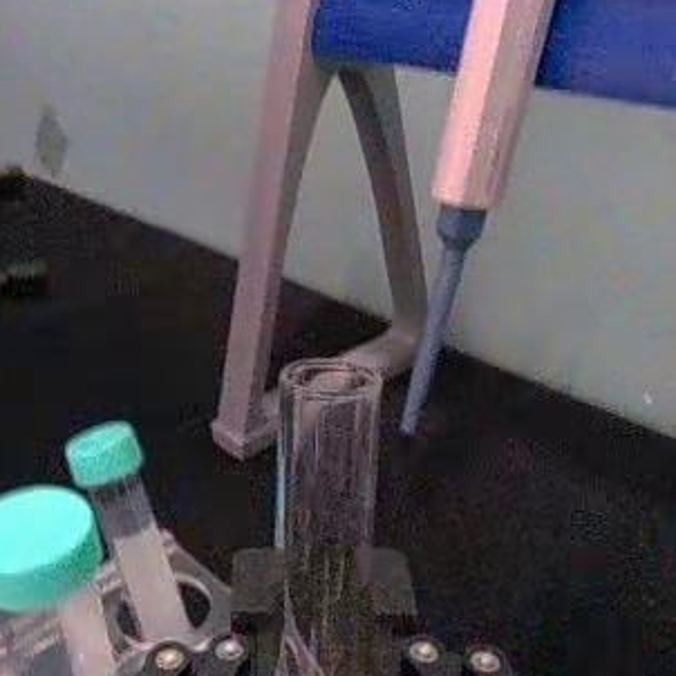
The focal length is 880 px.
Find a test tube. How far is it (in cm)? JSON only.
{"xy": [332, 636], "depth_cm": 14.3}
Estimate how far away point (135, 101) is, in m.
0.761
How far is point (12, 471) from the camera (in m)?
0.471
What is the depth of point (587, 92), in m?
0.317
